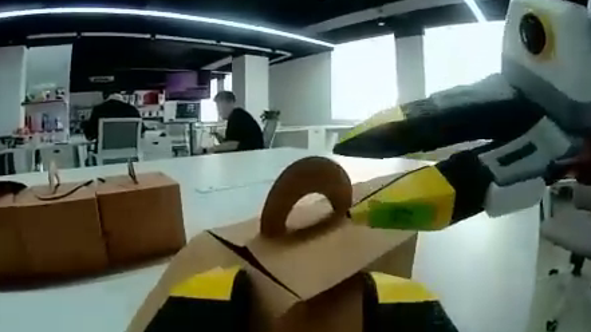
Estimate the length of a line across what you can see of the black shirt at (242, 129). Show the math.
Actual span: about 32.7 cm
Endpoints: (227, 129), (260, 129)
Span in the image = 260 - 227 = 33 px
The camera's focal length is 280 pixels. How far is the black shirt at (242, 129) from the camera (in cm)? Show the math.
Distance from the camera = focal length * actual span / span in the image = 280 * 32.7 / 33 = 277.5 cm
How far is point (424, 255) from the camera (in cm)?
28.0
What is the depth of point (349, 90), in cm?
517.1
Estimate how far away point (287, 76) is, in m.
5.977
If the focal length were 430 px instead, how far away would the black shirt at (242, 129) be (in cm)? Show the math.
Distance from the camera = focal length * actual span / span in the image = 430 * 32.7 / 33 = 426.1 cm
